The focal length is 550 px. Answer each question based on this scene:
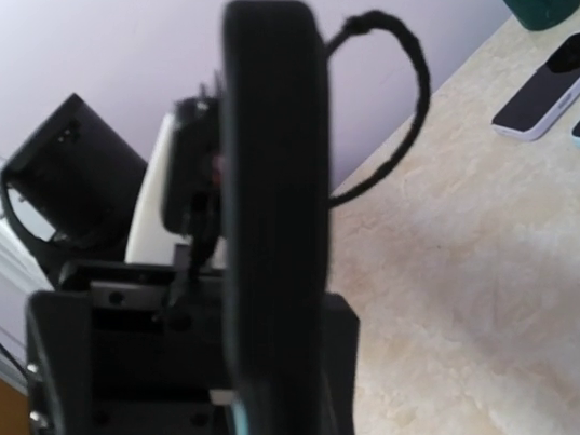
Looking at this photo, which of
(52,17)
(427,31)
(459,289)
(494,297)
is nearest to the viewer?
(494,297)

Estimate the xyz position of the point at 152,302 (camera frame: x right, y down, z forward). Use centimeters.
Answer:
(-5.0, 3.1, 19.7)

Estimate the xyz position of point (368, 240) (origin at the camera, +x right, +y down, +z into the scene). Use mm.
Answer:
(85, 25, 594)

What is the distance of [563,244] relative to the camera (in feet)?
1.29

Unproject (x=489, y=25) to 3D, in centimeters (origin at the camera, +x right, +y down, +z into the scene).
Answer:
(29.3, -27.9, 75.5)

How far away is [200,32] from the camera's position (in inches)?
26.55

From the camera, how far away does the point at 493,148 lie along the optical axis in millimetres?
541

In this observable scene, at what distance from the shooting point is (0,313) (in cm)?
72.5

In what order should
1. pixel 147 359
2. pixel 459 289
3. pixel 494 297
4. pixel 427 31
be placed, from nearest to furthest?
1. pixel 147 359
2. pixel 494 297
3. pixel 459 289
4. pixel 427 31

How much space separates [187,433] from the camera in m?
0.21

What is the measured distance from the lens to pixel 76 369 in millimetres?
153

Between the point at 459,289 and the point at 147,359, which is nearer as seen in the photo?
the point at 147,359

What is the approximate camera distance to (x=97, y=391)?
0.20m

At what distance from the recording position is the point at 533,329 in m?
0.36

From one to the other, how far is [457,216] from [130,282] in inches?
14.98

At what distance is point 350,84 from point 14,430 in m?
1.40

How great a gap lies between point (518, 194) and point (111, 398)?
0.39 metres

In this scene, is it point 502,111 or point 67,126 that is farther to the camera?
point 502,111

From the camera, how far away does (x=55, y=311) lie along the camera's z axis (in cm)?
16.5

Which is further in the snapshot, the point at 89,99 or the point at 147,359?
the point at 89,99

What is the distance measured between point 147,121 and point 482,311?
1.588 feet

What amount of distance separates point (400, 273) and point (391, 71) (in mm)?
347

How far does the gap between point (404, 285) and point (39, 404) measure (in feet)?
1.23
